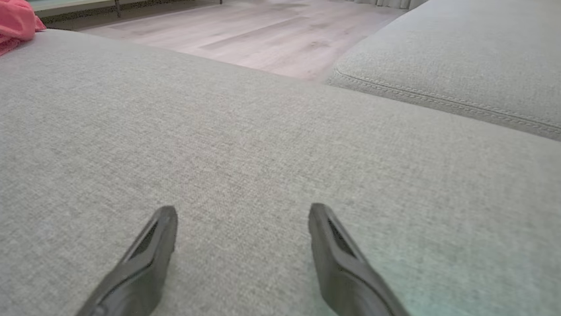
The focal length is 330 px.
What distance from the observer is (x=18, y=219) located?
10.5cm

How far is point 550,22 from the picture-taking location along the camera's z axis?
73.3 cm

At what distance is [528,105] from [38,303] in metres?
0.46

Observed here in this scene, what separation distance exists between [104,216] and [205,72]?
0.551ft

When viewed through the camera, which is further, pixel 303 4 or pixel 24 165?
pixel 303 4

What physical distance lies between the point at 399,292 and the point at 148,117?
15.0 centimetres

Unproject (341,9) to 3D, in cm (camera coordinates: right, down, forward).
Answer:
(51.6, -127.3, 301.8)

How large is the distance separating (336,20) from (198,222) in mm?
2666

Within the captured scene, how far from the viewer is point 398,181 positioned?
0.482 feet

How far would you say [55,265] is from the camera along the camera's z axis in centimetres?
9.1

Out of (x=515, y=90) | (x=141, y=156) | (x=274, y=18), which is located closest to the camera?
(x=141, y=156)

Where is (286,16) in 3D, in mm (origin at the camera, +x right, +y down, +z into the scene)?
(39, -1060, 2577)

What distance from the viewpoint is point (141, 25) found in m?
2.09

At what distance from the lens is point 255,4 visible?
2.98 metres

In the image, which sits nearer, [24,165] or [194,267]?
[194,267]

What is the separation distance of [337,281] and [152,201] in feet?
0.25

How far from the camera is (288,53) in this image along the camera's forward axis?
175.6 cm

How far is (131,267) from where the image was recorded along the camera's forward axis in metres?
0.07

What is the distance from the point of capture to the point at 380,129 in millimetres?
196

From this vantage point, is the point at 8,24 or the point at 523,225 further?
the point at 8,24

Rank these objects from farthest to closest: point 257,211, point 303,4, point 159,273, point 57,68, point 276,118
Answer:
point 303,4 > point 57,68 > point 276,118 > point 257,211 > point 159,273

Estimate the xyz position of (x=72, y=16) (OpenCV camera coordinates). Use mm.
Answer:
(-1403, -962, 2112)

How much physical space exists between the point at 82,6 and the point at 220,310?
2.64 meters
